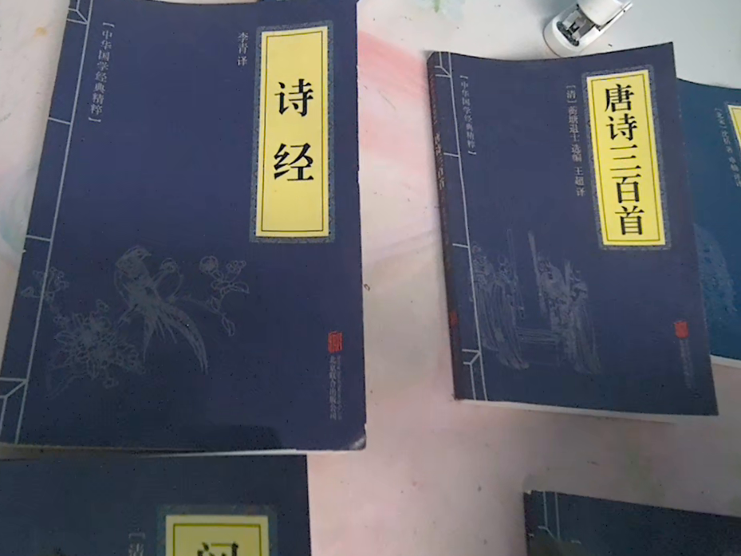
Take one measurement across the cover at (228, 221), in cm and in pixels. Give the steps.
Actual span: about 12.4 cm
Edges: (30, 215), (359, 226)
Span in the image = sqrt((359 - 30)^2 + (226 - 215)^2) = 329 px
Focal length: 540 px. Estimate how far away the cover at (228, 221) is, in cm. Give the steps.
Depth = focal length * actual span / span in the image = 540 * 12.4 / 329 = 20.4 cm
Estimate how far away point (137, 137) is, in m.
0.220
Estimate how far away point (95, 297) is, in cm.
19.5
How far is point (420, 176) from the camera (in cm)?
27.4
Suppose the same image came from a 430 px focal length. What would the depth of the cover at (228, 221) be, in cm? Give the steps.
Depth = focal length * actual span / span in the image = 430 * 12.4 / 329 = 16.2 cm
